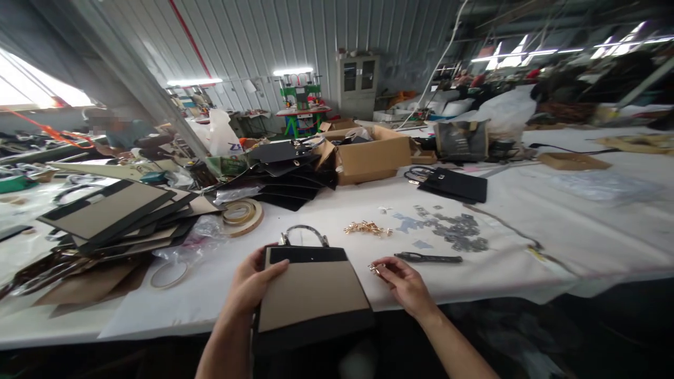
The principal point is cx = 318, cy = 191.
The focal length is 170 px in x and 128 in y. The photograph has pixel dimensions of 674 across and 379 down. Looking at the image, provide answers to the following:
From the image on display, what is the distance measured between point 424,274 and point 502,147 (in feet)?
3.357

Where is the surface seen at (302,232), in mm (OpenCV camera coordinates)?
(-53, 183, 551)

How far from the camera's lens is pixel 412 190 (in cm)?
70.4

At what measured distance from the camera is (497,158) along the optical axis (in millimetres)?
901

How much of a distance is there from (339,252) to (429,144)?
3.552 feet

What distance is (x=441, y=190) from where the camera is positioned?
2.229 ft

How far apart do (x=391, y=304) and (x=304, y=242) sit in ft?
0.918

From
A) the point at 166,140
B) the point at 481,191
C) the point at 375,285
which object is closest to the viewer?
the point at 375,285

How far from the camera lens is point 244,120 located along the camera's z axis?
445.3 cm

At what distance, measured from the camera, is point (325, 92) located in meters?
3.985

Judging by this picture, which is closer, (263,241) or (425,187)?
(263,241)

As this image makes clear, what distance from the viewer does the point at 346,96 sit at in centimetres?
393.4

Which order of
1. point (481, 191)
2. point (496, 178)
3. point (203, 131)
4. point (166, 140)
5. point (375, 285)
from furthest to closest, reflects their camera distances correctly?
point (166, 140) > point (203, 131) > point (496, 178) > point (481, 191) > point (375, 285)

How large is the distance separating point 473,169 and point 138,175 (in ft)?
6.139

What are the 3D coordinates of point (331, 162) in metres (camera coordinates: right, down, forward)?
(0.064, -0.170, 0.753)

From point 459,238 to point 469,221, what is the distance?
4.25 inches

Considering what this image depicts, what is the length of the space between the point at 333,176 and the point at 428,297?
2.013 ft

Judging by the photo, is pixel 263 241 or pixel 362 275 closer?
pixel 362 275

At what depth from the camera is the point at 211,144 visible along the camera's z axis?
865 millimetres

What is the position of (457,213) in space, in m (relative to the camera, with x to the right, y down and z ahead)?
(0.487, 0.104, 0.577)

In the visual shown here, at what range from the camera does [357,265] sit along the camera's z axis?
0.428 meters

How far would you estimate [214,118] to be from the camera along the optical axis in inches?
32.89

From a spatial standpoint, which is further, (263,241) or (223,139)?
(223,139)
